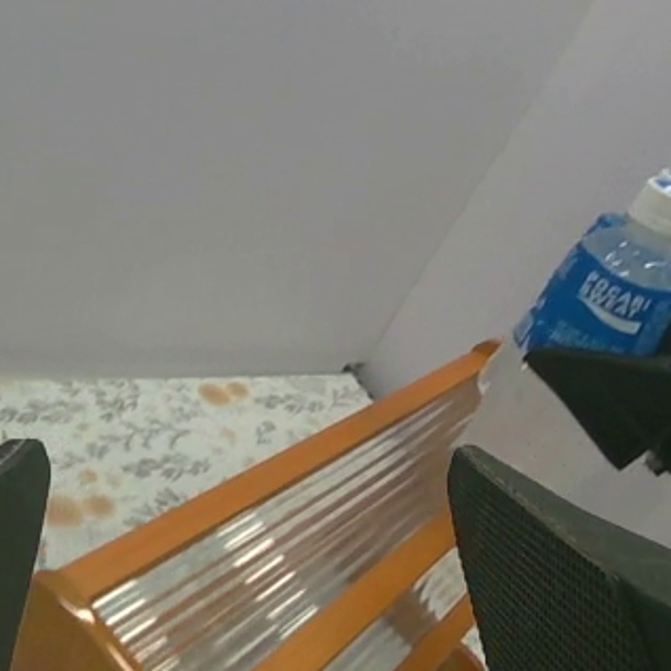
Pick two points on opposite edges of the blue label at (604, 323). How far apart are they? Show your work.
Real span ≈ 6.7 cm
Endpoints: (542, 293), (656, 349)
Apparent span = √((656 − 542)² + (349 − 293)²) = 127 px
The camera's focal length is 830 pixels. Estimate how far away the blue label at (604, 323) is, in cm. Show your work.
Distance = focal length × real span ÷ apparent span = 830 × 6.7 ÷ 127 = 43.8 cm
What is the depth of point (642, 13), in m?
0.90
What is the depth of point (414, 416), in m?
0.58
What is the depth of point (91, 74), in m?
0.73
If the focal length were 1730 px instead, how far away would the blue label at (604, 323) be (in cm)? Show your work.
Distance = focal length × real span ÷ apparent span = 1730 × 6.7 ÷ 127 = 91.3 cm
